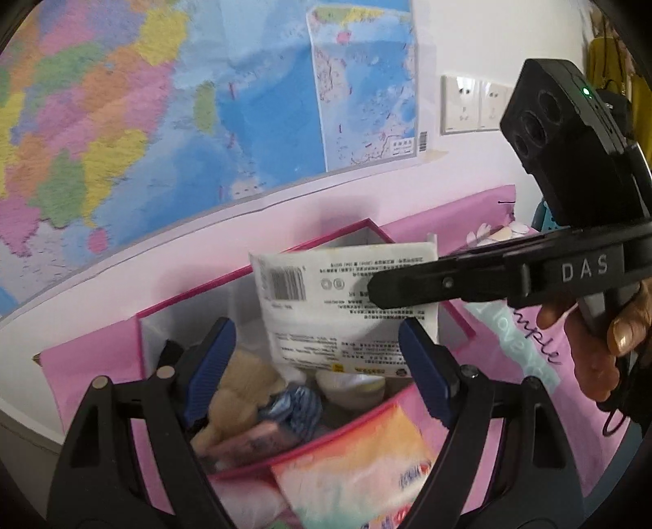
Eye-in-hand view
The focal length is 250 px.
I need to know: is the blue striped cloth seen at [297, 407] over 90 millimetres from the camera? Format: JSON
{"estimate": true}

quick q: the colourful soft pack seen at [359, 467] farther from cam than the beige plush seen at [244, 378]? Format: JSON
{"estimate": false}

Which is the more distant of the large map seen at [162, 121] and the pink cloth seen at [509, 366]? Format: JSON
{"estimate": "pink cloth"}

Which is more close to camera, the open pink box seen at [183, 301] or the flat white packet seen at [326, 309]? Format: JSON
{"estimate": "flat white packet"}

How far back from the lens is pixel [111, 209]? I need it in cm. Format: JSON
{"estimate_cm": 18.7}

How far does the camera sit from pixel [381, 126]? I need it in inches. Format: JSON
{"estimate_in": 9.9}

